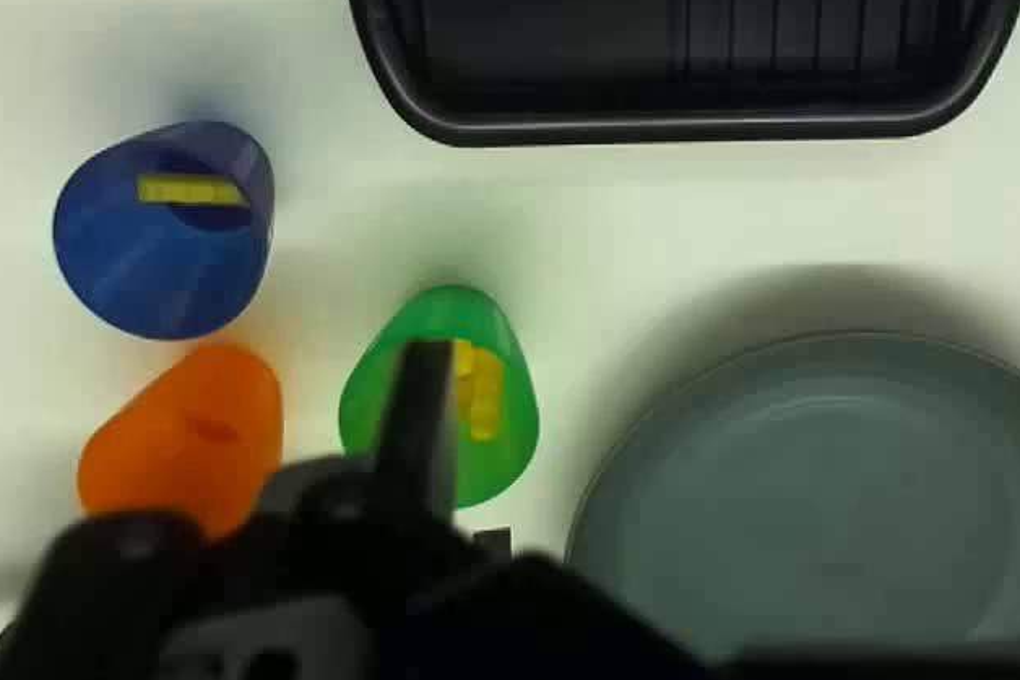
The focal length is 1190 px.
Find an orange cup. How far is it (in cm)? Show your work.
Pixel: (185, 455)
Opposite edges: (112, 418), (282, 454)
Apparent size = sqrt((282 - 112)^2 + (454 - 418)^2) = 174 px
Physical size: about 7.0 cm
Depth = focal length * physical size / apparent size = 1190 * 7.0 / 174 = 47.9 cm
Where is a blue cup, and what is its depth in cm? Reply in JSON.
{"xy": [164, 211], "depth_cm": 50.8}
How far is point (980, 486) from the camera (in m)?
0.552
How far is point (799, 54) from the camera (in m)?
0.478
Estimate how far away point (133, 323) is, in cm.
45.0
